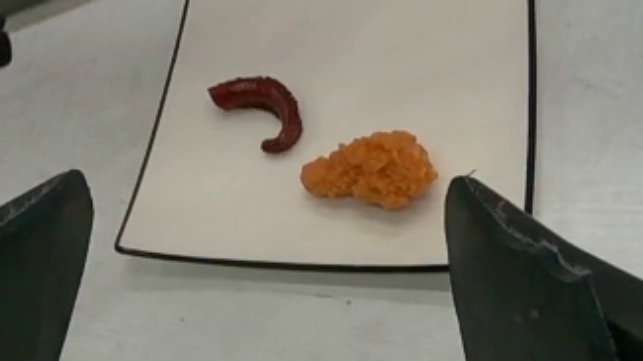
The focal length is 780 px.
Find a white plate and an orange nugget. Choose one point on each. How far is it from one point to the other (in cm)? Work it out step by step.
White plate: at (391, 30), depth ≈ 45.0 cm
Orange nugget: at (383, 168), depth ≈ 37.0 cm
Gap in the image plane ≈ 7.5 cm
Depth gap = 45.0 - 37.0 = 8.0 cm
Distance = √(gap in the image plane² + depth gap²) = √(7.5² + 8.0²) = 11.0 cm
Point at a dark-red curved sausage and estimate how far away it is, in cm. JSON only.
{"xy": [261, 93], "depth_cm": 44.0}
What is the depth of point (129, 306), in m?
0.421
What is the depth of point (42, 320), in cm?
12.3
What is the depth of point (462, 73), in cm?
42.0
